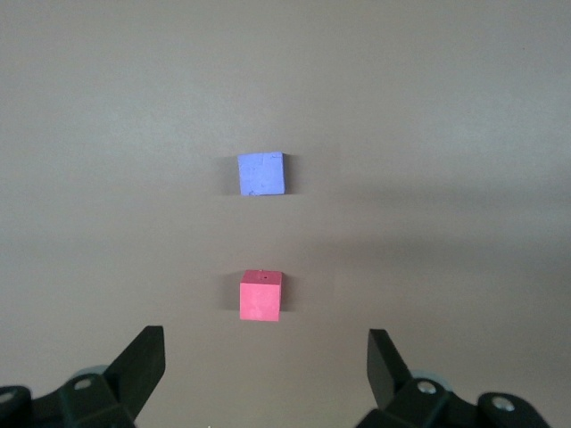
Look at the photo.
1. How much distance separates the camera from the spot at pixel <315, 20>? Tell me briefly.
It's about 50.5 centimetres away.
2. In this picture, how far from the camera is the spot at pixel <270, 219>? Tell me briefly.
I'd say 55.8 centimetres.
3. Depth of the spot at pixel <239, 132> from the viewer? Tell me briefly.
Approximately 53.5 centimetres.
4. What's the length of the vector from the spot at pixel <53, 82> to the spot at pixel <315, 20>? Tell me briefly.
40.9 centimetres
